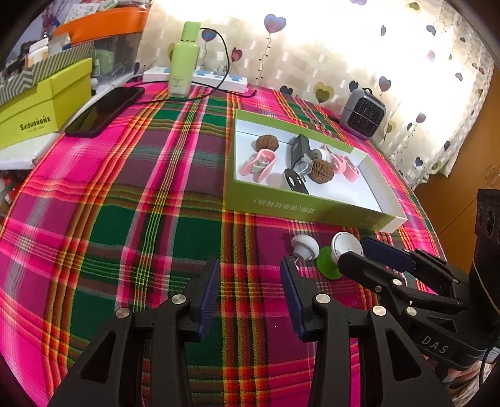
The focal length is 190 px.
[request] If a camera's view just spans the grey heater, would the white knob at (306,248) at that same distance fit inside it too?
[reply] Yes
[request] Which would use up less space in a suitcase: the grey heater or the white knob?
[reply] The white knob
[request] To crop away whatever lies beyond the white knob, on the side opposite the green bottle at (184,55), which edge of the image would you trim, left or right?
[reply] Right
[request] Which direction, right or left as seen by the camera, moves the white knob horizontally farther from the green bottle at (184,55)?
[reply] Right
[request] For a loop over y counting up from 0 in top-left-origin pixel coordinates, which is reached first, the white knob or the green bottle at (184,55)?
[reply] The green bottle
[request] A curtain is raised over the photo from its bottom edge. Which of the grey heater or the white knob gets covered first?
[reply] The white knob
